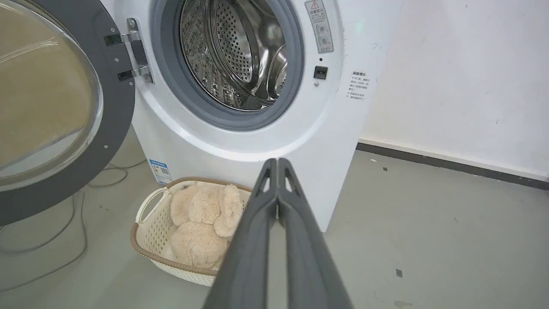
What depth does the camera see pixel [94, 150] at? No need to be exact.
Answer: 44 cm
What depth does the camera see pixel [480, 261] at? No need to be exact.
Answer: 59 cm
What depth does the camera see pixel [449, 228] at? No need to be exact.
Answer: 68 cm
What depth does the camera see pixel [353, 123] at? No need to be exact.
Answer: 40 cm
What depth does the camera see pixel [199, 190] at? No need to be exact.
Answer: 57 cm
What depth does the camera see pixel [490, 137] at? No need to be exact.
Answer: 79 cm
